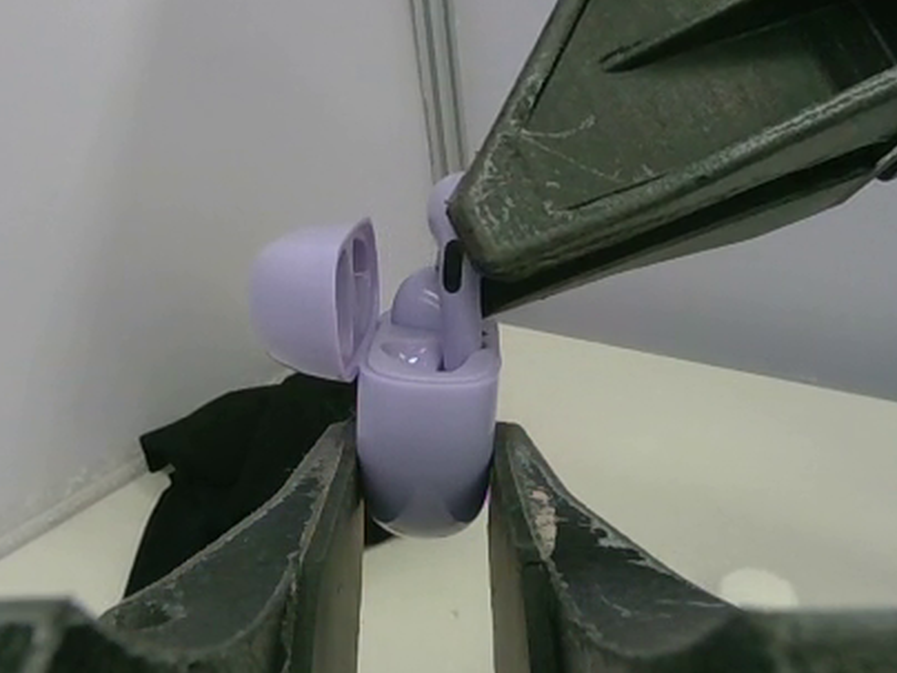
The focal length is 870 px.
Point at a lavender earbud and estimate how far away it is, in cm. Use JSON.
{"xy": [422, 363], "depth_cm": 12.1}
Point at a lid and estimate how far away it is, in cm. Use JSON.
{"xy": [316, 296], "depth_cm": 11.9}
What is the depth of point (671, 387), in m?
0.783
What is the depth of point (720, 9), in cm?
12.5
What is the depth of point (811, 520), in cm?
59.3
